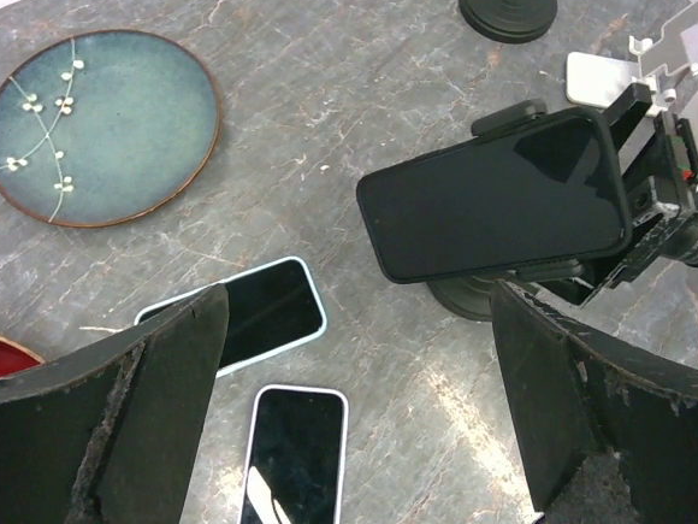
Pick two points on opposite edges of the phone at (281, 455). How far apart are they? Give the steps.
True size ≈ 7.5 cm
Opposite edges: (246, 453), (343, 461)
Size in the image = √((343 − 246)² + (461 − 453)²) = 97 px
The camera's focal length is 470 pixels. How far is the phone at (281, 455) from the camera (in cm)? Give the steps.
Depth = focal length × true size / size in the image = 470 × 7.5 / 97 = 36.3 cm
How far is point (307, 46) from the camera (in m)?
0.508
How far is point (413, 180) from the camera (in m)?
0.285
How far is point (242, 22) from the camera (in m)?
0.515
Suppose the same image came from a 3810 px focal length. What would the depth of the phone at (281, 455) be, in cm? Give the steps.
Depth = focal length × true size / size in the image = 3810 × 7.5 / 97 = 294.6 cm
